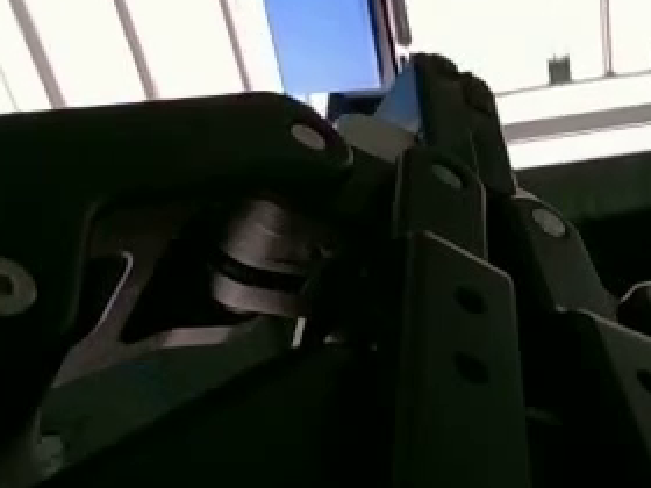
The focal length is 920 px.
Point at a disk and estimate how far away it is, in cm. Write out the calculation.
Position in the image: (324, 19)
Endpoints: (273, 38), (375, 18)
Size in the image = √((375 - 273)² + (38 - 18)²) = 104 px
Actual size ≈ 2.1 cm
Depth = focal length × actual size / size in the image = 920 × 2.1 / 104 = 18.6 cm
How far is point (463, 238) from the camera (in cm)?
10.8
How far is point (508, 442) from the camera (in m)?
0.077
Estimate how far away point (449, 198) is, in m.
0.115
